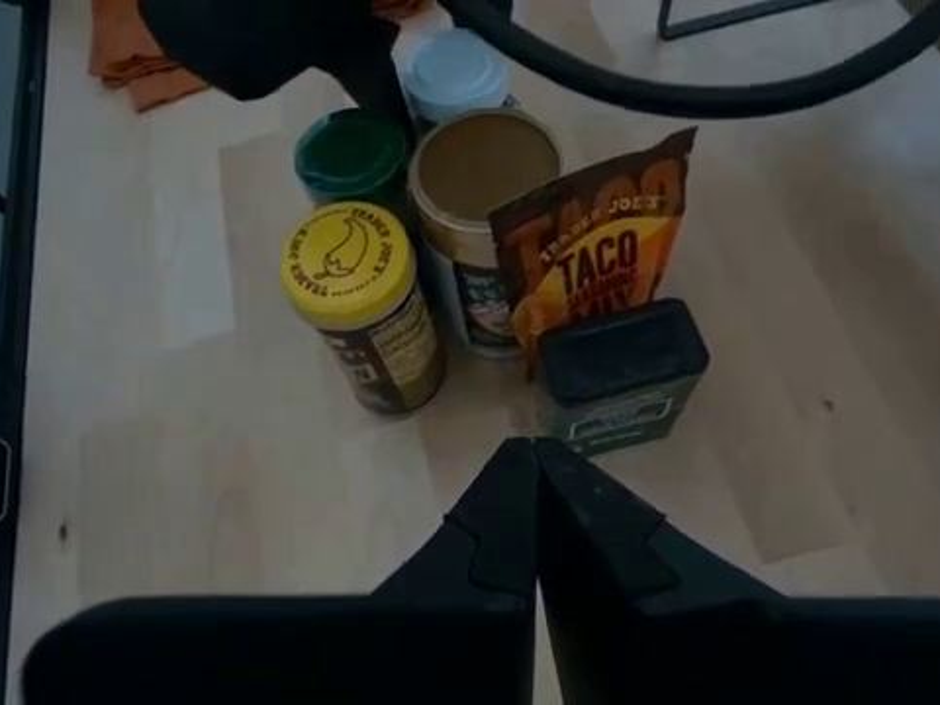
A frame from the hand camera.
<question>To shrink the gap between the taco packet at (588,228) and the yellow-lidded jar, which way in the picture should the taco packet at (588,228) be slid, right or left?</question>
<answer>Left.</answer>
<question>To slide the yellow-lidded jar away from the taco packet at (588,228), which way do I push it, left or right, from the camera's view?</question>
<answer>Left.</answer>
